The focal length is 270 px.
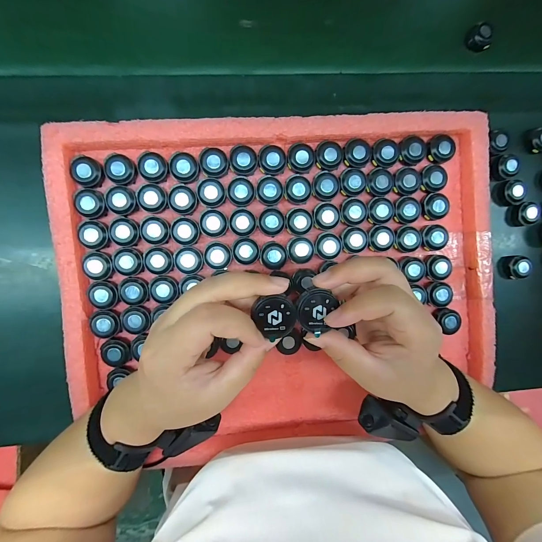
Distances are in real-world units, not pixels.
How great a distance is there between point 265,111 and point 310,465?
0.368 meters

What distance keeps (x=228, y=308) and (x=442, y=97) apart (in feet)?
1.270

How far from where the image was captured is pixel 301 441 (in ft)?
0.862

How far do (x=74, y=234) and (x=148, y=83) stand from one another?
179 mm

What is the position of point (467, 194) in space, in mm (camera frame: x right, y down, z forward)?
(223, -87, 304)

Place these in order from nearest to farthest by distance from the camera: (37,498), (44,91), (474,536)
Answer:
(474,536)
(37,498)
(44,91)

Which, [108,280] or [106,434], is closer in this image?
[106,434]

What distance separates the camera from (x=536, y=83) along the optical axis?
1.245 ft

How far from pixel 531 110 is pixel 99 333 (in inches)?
25.03

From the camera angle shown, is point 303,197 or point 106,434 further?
point 303,197

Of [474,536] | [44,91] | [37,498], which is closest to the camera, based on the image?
[474,536]

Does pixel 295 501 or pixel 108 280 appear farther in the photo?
pixel 108 280

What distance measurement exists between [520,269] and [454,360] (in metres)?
0.141

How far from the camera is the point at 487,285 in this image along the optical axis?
0.988 feet

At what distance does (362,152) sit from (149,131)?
0.715ft

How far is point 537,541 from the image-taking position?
0.202 metres

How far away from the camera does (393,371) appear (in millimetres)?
180

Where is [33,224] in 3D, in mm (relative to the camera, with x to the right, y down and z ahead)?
(-277, -54, 313)

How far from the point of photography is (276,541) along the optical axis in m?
0.190

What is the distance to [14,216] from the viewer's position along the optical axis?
0.306 meters

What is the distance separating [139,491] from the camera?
0.342 m

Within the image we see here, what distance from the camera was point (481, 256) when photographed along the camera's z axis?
302 millimetres

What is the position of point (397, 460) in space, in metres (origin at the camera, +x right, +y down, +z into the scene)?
(0.117, 0.175, 0.248)
